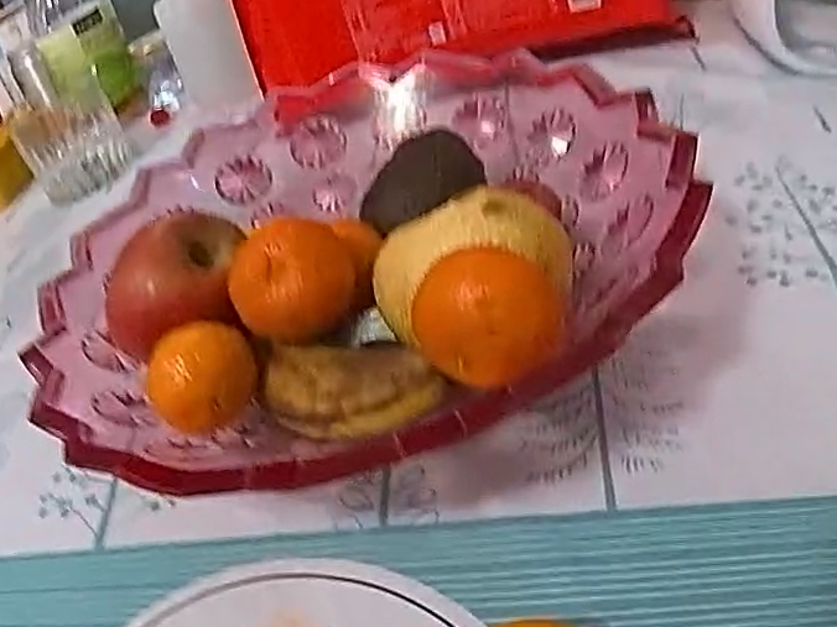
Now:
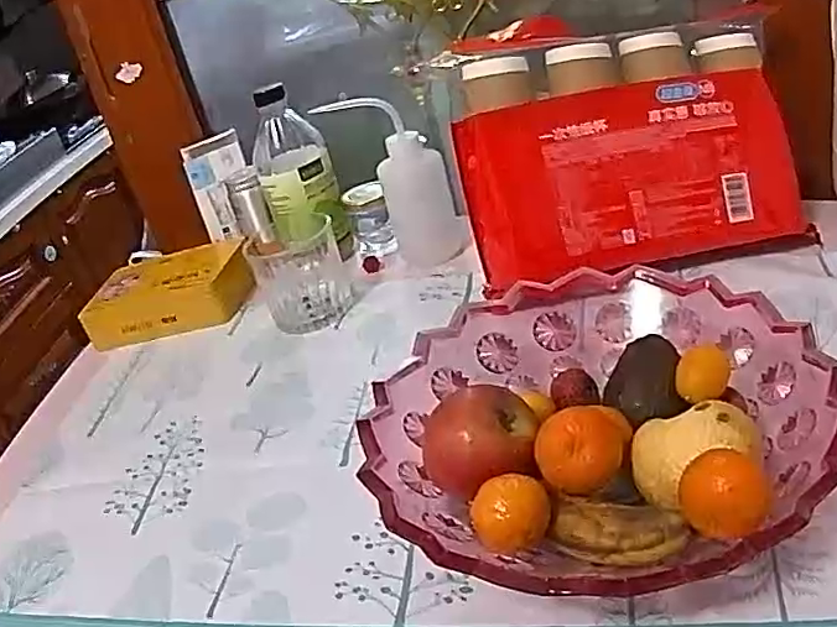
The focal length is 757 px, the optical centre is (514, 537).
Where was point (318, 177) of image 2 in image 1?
[97, 29]
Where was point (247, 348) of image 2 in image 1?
[19, 231]
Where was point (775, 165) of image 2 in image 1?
out of view
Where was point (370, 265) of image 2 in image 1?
[159, 118]
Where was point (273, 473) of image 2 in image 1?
[7, 368]
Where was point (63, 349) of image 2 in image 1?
out of view
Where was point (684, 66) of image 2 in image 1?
out of view
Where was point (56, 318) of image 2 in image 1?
out of view
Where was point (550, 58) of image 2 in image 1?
out of view
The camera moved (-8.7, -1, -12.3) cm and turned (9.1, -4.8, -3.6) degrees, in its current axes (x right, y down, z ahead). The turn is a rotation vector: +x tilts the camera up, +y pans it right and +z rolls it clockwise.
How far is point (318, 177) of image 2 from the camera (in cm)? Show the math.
Match in image 1: (97, 29)
Lens distortion: too large to triangulate
Depth by eye ≈ 65.8 cm
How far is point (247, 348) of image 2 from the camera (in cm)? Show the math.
Match in image 1: (19, 231)
Lens distortion: too large to triangulate
Depth by eye ≈ 64.7 cm
